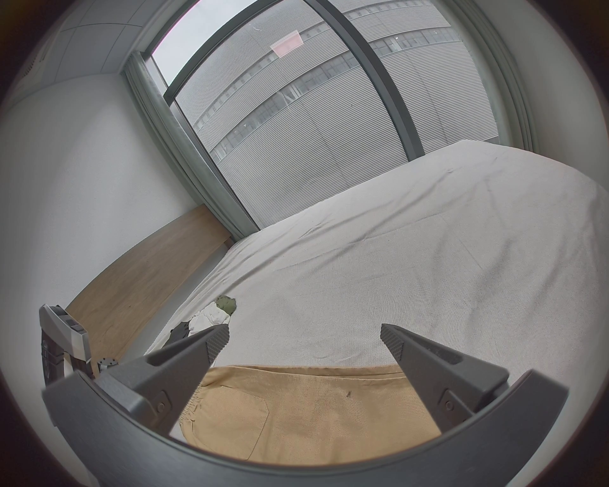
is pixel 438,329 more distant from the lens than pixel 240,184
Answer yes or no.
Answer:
No.
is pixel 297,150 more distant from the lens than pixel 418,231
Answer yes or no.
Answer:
Yes.
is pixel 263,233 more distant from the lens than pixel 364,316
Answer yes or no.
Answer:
Yes.
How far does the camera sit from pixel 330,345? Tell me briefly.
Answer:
Pixel 330,345 sits about 248 mm away.
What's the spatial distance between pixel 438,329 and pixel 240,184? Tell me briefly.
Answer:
Straight line: 1467 mm.
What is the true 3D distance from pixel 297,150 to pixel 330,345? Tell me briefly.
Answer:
roughly 1180 mm
